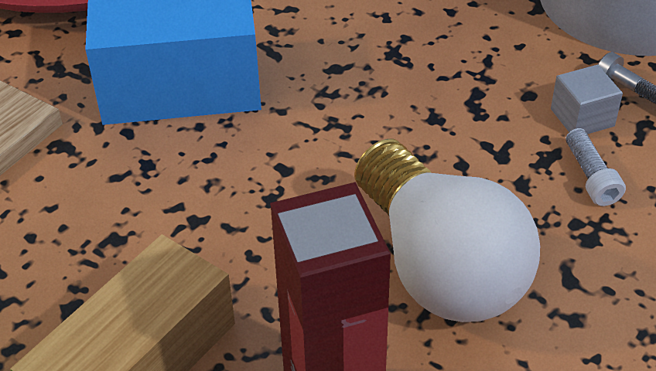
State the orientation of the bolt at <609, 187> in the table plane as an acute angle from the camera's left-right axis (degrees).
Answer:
Around 77°
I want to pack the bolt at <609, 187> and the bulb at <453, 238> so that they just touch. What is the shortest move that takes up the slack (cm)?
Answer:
Around 5.1 cm
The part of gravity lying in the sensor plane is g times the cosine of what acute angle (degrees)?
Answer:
Around 46°
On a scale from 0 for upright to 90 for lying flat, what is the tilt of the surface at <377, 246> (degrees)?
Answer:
Around 90°
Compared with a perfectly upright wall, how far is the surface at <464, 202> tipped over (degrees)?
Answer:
Around 84°
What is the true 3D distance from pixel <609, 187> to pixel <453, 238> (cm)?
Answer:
Around 10.5 cm
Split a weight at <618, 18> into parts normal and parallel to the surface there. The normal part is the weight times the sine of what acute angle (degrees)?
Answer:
Around 8°
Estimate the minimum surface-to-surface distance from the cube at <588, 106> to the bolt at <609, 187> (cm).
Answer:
Around 0.5 cm
